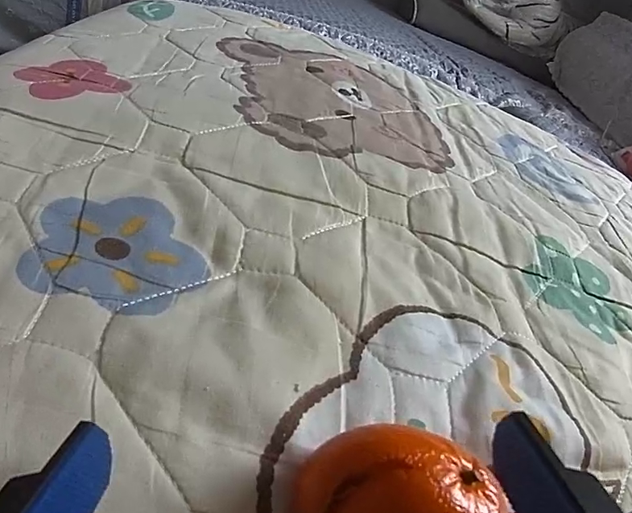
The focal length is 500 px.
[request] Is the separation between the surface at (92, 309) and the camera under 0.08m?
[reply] no
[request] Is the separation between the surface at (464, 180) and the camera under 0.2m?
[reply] no
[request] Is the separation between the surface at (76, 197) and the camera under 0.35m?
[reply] yes
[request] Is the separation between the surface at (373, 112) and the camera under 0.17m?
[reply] no
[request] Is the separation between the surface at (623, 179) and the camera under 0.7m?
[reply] yes
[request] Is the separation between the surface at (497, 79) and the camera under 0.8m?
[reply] no
